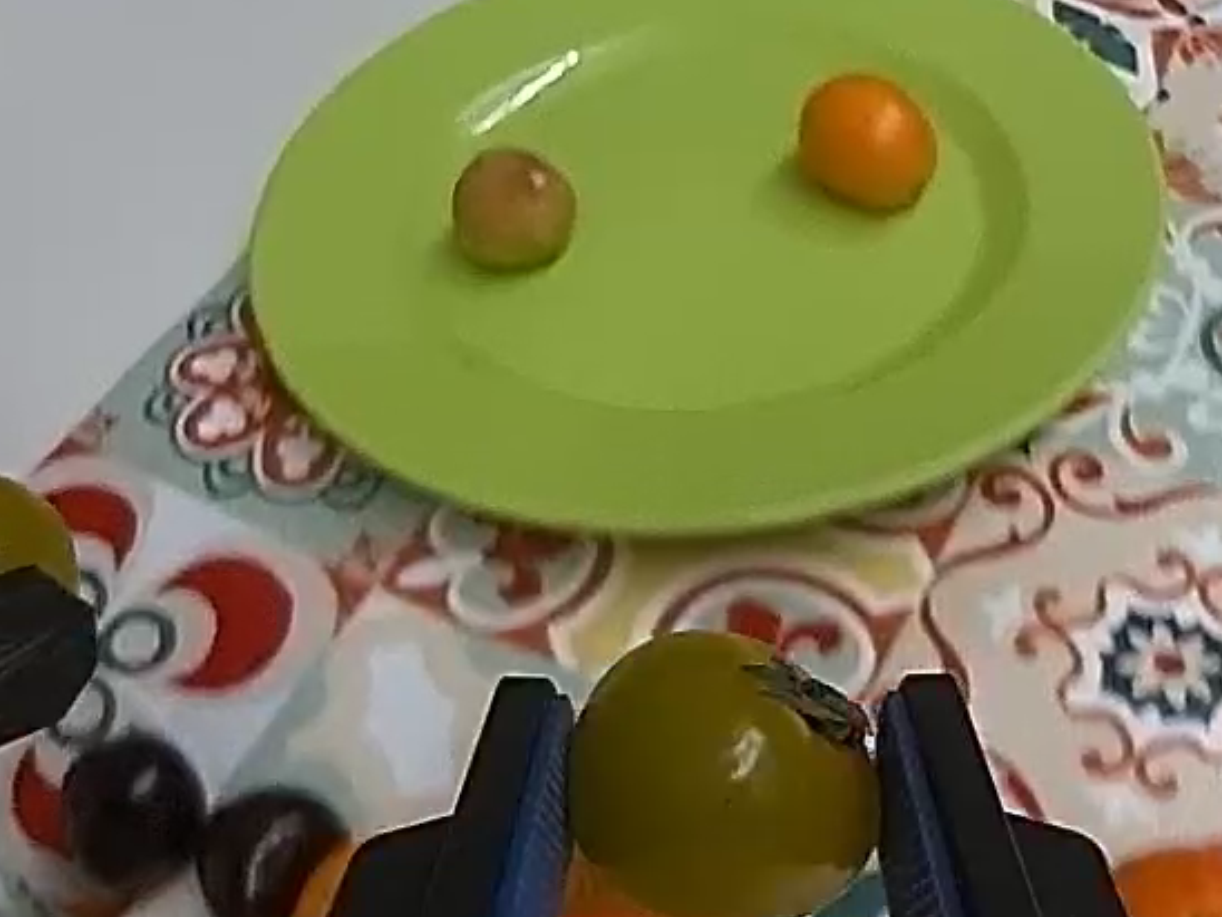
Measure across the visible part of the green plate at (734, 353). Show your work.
Real span ≈ 21.3 cm
Edges: (252, 283), (1160, 192)
Apparent span = sqrt((1160 - 252)^2 + (283 - 192)^2) = 913 px
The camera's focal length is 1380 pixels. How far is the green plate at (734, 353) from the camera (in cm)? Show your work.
Distance from the camera = focal length * real span / apparent span = 1380 * 21.3 / 913 = 32.2 cm
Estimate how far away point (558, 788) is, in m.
0.114
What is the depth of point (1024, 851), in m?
0.094
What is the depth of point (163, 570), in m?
0.274
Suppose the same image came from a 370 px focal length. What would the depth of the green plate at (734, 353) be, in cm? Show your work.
Distance from the camera = focal length * real span / apparent span = 370 * 21.3 / 913 = 8.6 cm
